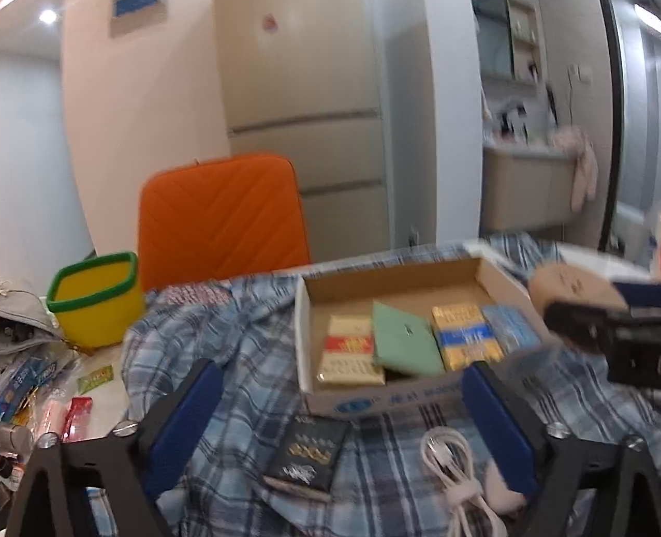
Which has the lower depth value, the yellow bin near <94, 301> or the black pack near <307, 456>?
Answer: Going with the black pack.
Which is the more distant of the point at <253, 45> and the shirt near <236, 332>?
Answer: The point at <253, 45> is deeper.
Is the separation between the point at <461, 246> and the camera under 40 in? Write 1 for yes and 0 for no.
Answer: 1
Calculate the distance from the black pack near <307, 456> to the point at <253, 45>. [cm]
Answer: I get 105.4 cm.
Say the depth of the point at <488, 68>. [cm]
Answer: Close to 140.1 cm.
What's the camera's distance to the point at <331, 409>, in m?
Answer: 0.227 m.
